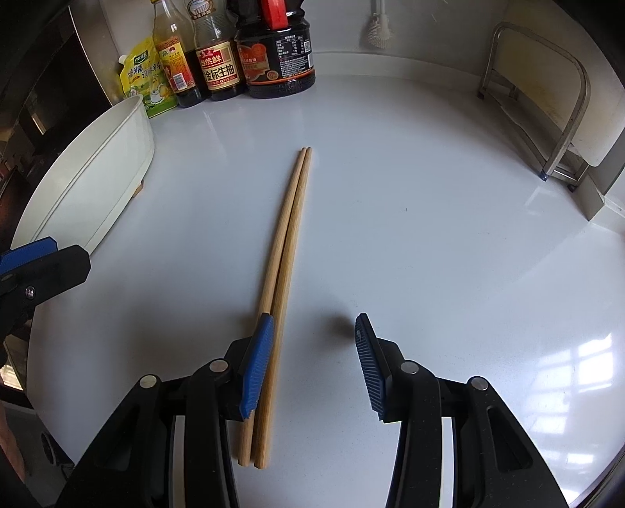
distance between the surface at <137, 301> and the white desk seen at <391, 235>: 193 millimetres.
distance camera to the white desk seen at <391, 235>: 153 millimetres.
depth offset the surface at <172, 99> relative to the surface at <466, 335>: 183 millimetres.
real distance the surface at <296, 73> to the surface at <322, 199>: 213 millimetres.
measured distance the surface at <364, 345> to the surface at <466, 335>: 73 millimetres.
